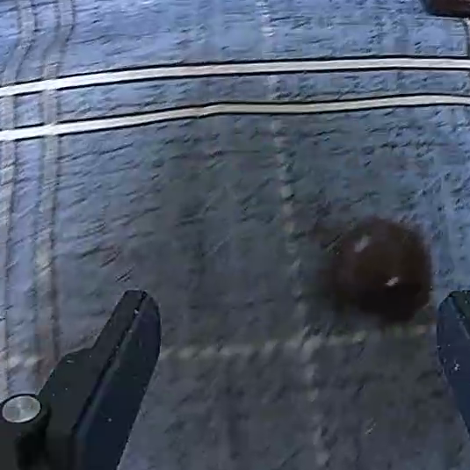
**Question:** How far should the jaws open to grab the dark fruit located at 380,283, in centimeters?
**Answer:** Maybe 2.7 cm.

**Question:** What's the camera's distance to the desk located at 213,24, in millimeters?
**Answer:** Its depth is about 174 mm.

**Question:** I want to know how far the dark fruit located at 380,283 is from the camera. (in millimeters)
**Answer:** Maybe 127 mm.

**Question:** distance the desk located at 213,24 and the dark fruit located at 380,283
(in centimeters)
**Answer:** 10.0 cm or so.

